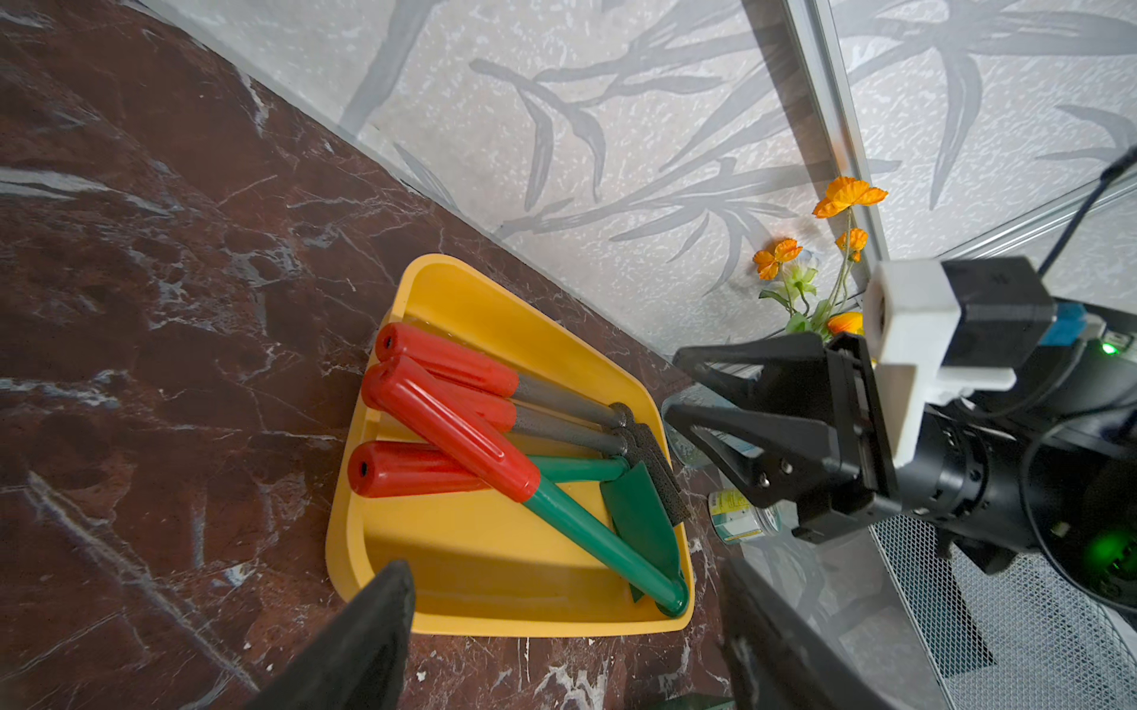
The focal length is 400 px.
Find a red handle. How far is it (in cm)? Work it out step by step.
Pixel: (388, 467)
Opposite edges: (348, 469), (463, 469)
Size in the image = 463 - 348 = 115 px
Real size: about 5.8 cm
Depth = focal length * real size / size in the image = 400 * 5.8 / 115 = 20.2 cm
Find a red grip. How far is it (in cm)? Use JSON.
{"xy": [447, 358], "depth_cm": 25.4}
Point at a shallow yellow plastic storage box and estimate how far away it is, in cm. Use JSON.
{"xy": [503, 580], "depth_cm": 32.2}
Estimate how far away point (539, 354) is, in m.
0.43
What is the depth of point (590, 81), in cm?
42.1
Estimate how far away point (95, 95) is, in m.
0.25
